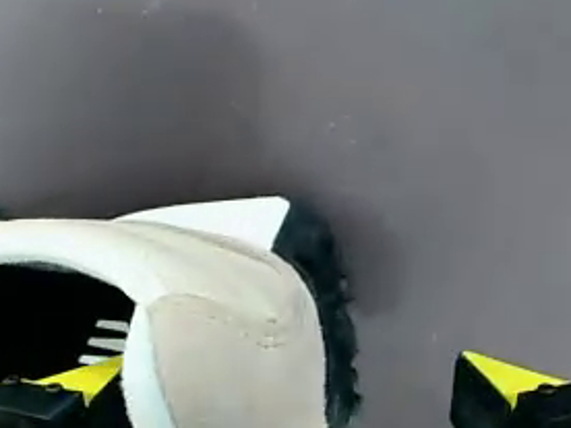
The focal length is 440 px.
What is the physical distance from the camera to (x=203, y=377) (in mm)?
65

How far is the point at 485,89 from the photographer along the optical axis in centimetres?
16.6

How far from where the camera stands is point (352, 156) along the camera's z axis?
6.65 inches

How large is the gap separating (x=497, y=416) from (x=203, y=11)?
0.590 feet

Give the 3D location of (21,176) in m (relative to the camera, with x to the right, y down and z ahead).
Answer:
(-0.122, -0.016, 0.176)

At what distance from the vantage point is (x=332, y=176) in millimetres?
169

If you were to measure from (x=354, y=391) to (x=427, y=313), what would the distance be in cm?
4.4

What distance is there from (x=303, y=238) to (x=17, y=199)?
0.13 metres

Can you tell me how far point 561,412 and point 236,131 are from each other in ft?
0.48

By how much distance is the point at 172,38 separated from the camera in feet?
0.57

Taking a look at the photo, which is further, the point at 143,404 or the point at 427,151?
the point at 427,151

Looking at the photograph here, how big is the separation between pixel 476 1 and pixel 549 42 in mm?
40

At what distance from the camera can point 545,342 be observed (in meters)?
0.16

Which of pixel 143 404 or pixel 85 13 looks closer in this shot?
pixel 143 404

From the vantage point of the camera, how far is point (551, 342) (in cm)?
16.4

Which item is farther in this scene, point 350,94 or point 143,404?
point 350,94

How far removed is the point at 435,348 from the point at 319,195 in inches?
3.12

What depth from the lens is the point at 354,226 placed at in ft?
0.55

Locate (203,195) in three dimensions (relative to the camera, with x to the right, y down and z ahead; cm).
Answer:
(-3.2, -0.7, 17.2)

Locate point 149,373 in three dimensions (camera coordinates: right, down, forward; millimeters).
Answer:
(-20, 24, 60)

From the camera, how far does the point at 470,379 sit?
0.300ft
